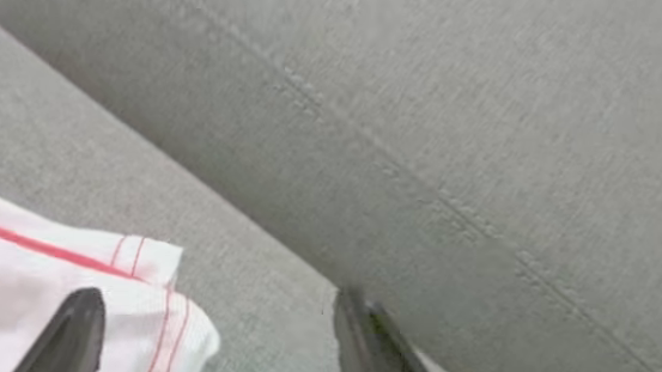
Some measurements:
Q: I want to know how far the spot at 317,209 is from the camera.
A: around 12.0 inches
Q: How far away from the viewer does the spot at 326,86 sit?
A: around 11.7 inches
Q: camera to the spot at 550,122 distance pls
A: around 12.8 inches
Q: What's the distance to the spot at 241,67 from the camera position?
A: around 11.7 inches
Q: How far away from the viewer does the spot at 445,273 sit?
A: around 11.8 inches
